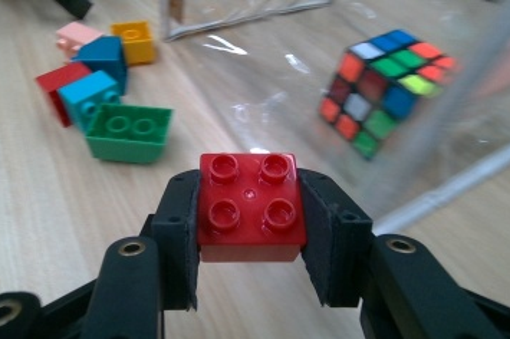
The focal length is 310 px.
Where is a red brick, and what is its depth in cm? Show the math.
Location: (249, 209)
Endpoints: (252, 154), (252, 260)
Span in pixels = 260 − 154 = 106 px
Actual span ≈ 3.5 cm
Depth = focal length × actual span / span in pixels = 310 × 3.5 / 106 = 10.2 cm
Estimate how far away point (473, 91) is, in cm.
7.8
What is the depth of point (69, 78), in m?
0.20
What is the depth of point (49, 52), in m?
0.27
